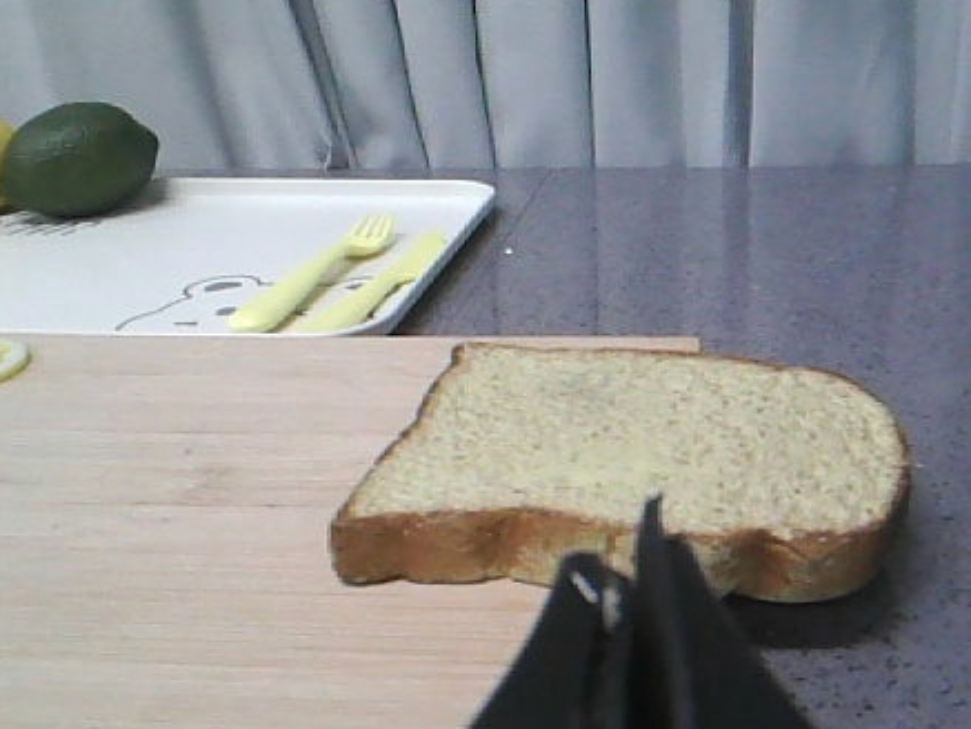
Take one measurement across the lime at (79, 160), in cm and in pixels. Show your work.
True size ≈ 6.6 cm
Opposite edges: (79, 103), (79, 216)
Size in pixels = 216 − 103 = 113 px
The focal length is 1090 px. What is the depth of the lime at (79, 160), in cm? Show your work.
Depth = focal length × true size / size in pixels = 1090 × 6.6 / 113 = 63.7 cm
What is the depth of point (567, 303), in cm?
51.2
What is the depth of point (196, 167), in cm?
80.4
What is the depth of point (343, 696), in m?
0.235
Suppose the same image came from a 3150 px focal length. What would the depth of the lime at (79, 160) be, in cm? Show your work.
Depth = focal length × true size / size in pixels = 3150 × 6.6 / 113 = 184.0 cm
